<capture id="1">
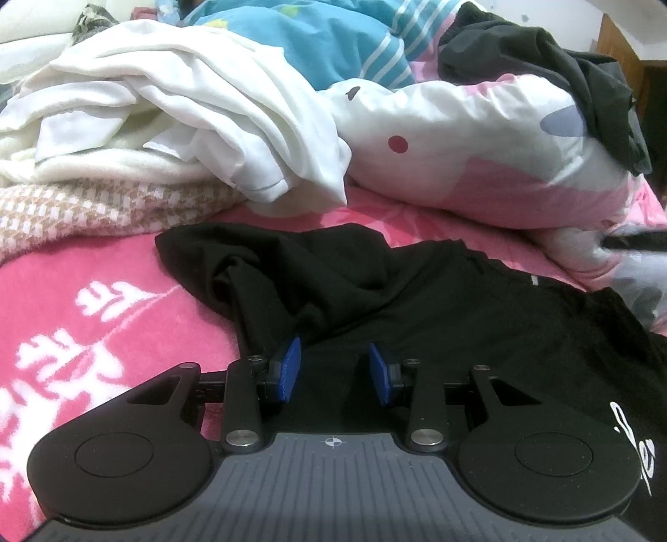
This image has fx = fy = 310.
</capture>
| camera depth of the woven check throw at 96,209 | 6.3 inches. |
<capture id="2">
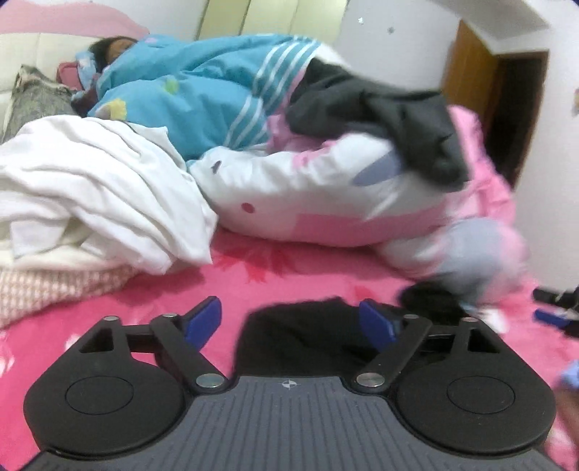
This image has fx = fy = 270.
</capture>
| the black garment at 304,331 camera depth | 11.4 inches. |
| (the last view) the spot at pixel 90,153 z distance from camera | 9.3 inches. |
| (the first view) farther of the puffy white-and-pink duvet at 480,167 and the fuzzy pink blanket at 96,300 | The puffy white-and-pink duvet. |
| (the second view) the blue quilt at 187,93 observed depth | 16.1 inches. |
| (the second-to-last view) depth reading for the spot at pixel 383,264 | 7.6 inches. |
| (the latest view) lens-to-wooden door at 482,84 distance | 66.6 inches. |
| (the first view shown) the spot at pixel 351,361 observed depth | 5.6 inches. |
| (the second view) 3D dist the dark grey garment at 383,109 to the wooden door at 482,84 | 94.4 inches. |
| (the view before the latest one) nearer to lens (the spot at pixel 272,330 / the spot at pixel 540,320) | The spot at pixel 272,330. |
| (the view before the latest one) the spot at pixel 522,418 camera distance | 2.4 inches. |
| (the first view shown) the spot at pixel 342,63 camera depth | 13.9 inches. |
